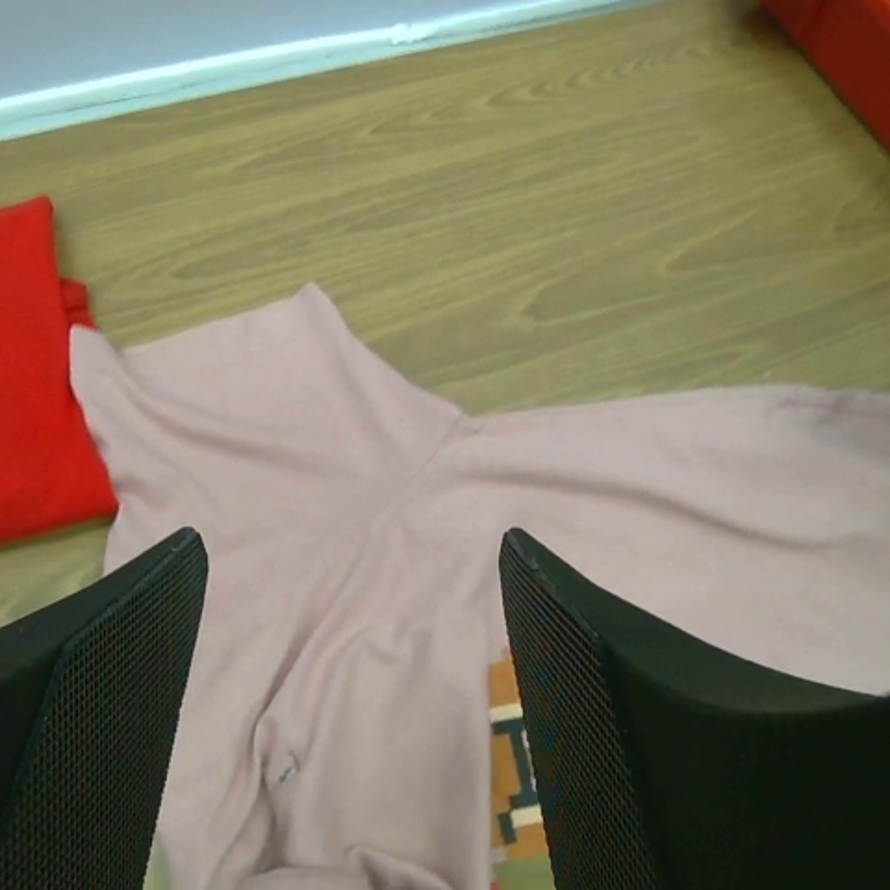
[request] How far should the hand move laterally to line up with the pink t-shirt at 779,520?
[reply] 9.3 inches right.
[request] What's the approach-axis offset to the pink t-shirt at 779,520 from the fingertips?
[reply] 6.1 inches.
